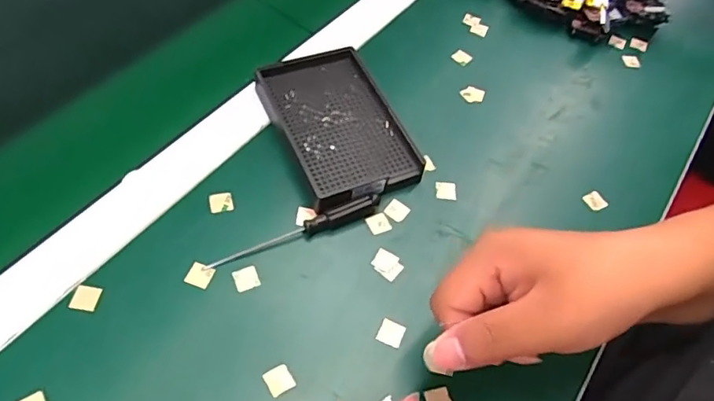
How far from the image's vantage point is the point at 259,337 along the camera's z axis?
339mm

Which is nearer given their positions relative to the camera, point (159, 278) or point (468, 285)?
point (468, 285)

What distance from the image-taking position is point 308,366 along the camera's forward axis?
13.12 inches

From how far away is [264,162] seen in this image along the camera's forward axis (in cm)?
41.4

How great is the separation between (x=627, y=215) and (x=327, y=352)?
0.859 ft

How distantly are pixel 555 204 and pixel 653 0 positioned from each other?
0.292m

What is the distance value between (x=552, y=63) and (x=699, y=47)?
0.188 m

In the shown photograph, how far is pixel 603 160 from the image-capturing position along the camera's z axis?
0.455 metres

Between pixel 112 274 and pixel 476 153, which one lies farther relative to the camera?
pixel 476 153

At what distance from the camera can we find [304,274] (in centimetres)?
36.8

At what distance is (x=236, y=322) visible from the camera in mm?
342

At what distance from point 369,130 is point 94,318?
9.32 inches

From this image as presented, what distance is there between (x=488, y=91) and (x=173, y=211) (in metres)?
0.292

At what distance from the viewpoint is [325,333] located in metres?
0.346

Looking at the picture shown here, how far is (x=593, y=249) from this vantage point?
0.279m

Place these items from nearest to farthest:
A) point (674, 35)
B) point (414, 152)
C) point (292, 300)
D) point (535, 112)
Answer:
point (292, 300) < point (414, 152) < point (535, 112) < point (674, 35)

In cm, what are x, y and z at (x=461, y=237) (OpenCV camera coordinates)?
(7.8, 2.7, 39.7)

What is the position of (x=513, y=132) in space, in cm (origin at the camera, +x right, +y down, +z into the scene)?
(13.5, -5.9, 46.1)

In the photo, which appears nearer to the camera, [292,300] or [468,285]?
[468,285]

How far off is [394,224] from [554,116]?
194 millimetres

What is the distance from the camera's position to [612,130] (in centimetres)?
47.4

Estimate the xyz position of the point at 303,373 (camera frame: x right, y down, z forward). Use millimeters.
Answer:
(-33, 107, 330)

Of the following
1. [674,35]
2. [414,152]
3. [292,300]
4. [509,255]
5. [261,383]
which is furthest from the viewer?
[674,35]
